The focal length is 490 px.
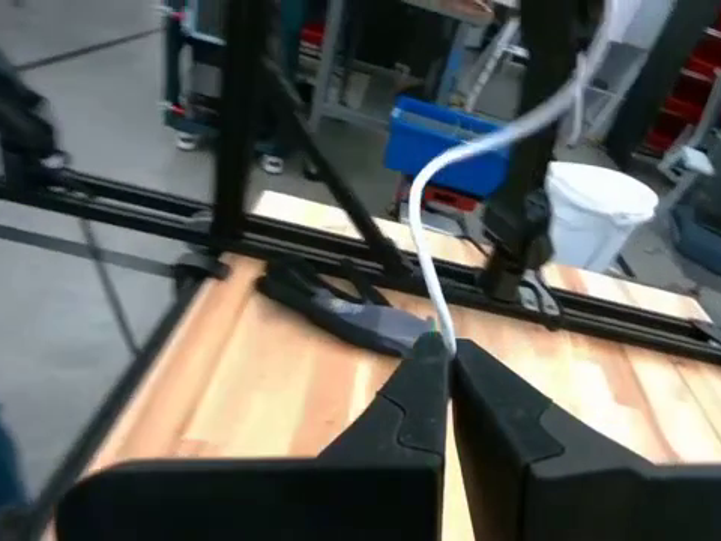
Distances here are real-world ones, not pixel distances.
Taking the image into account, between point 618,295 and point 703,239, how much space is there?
55.32 inches

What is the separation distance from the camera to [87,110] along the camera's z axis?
8.447ft

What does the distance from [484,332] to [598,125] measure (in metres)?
4.548

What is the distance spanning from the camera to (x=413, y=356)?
92 millimetres

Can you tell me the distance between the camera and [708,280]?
1.856m

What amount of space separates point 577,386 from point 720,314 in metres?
2.432

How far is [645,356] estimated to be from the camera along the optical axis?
0.632 m

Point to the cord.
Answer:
[436,295]

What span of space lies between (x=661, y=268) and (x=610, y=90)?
262.5 cm

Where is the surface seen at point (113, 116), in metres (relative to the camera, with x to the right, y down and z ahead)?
(-1.253, -0.786, 2.593)

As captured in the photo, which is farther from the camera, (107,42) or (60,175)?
(107,42)

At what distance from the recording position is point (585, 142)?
14.120 ft

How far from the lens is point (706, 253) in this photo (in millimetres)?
1749

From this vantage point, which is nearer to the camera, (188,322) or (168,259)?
(188,322)

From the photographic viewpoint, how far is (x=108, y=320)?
4.958 ft

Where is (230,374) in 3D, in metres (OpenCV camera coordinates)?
(-0.121, 0.098, 0.469)

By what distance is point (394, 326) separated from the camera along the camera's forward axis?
53.5cm

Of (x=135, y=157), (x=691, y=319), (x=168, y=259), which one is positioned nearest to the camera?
(x=691, y=319)
